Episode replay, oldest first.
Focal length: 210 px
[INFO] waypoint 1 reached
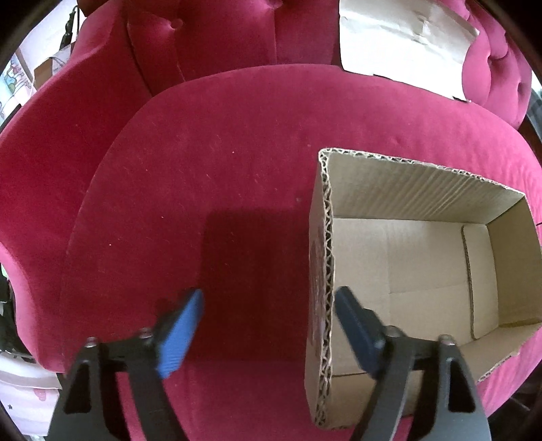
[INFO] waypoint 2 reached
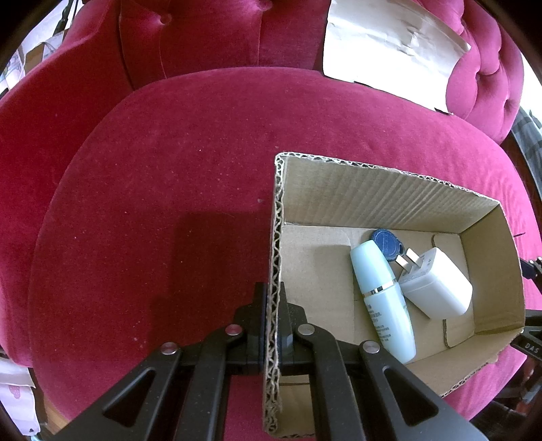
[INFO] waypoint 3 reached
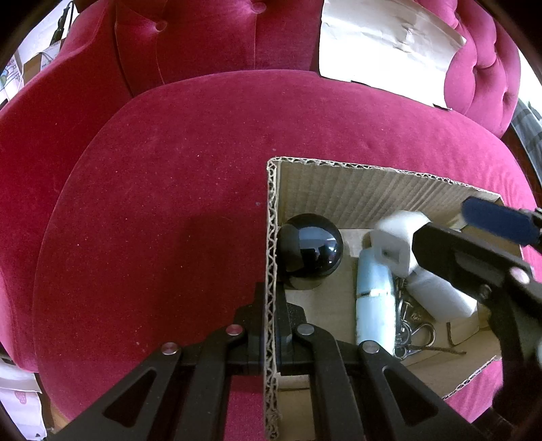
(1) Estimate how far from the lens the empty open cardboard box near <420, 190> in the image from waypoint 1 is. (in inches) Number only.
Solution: 4.0
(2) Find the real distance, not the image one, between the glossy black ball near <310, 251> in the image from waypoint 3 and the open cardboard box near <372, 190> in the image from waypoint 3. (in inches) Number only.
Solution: 2.0
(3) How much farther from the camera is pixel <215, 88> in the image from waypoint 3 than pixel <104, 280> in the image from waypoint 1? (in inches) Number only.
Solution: 3.7
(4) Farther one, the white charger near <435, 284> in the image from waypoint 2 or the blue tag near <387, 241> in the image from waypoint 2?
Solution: blue tag
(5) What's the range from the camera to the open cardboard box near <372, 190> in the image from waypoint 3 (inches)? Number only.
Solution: 4.2
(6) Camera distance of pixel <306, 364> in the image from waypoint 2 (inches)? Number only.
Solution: 2.5
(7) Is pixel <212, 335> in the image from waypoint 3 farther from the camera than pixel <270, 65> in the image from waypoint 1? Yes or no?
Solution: No
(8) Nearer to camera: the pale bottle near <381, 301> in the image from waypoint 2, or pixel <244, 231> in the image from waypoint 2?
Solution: pale bottle near <381, 301> in the image from waypoint 2
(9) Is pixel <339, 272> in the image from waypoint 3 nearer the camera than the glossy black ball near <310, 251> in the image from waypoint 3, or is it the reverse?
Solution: glossy black ball near <310, 251> in the image from waypoint 3
